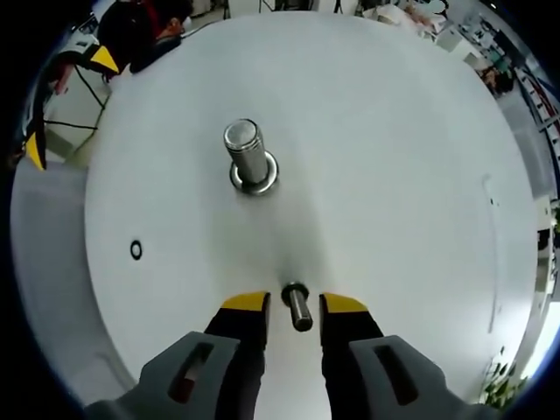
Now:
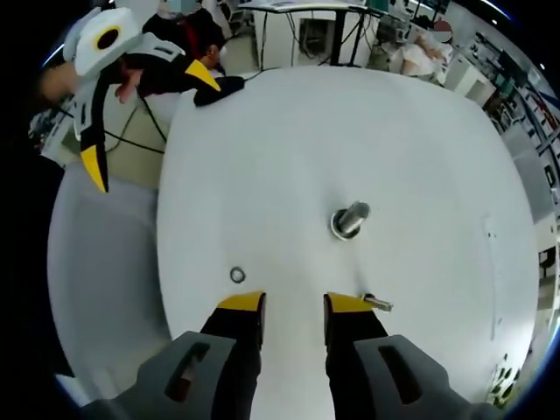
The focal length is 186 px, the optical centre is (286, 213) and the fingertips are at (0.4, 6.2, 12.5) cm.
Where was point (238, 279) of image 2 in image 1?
[137, 255]
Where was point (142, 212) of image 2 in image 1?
[75, 192]
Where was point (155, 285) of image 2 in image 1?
[85, 269]
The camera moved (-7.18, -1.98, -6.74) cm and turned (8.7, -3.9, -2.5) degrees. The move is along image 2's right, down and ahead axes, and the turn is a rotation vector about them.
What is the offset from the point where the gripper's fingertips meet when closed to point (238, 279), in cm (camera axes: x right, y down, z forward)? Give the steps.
Same point in image 1: (137, 255)
Lens distortion: too large to triangulate
Depth ≈ 19.9 cm
Right of the camera ≈ -5.5 cm
Down from the camera ≈ 7.6 cm
Offset = (right, down, depth) - fingertips = (-5.5, 7.6, 19.9) - (0.4, 6.2, 12.5) = (-5.9, 1.4, 7.4) cm
Between the fingers? no
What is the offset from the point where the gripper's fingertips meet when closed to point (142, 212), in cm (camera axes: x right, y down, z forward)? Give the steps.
Same point in image 1: (75, 192)
Lens distortion: too large to triangulate
Depth ≈ 21.8 cm
Right of the camera ≈ -21.7 cm
Down from the camera ≈ -0.2 cm
Offset = (right, down, depth) - fingertips = (-21.7, -0.2, 21.8) - (0.4, 6.2, 12.5) = (-22.1, -6.4, 9.3) cm
Between the fingers? no
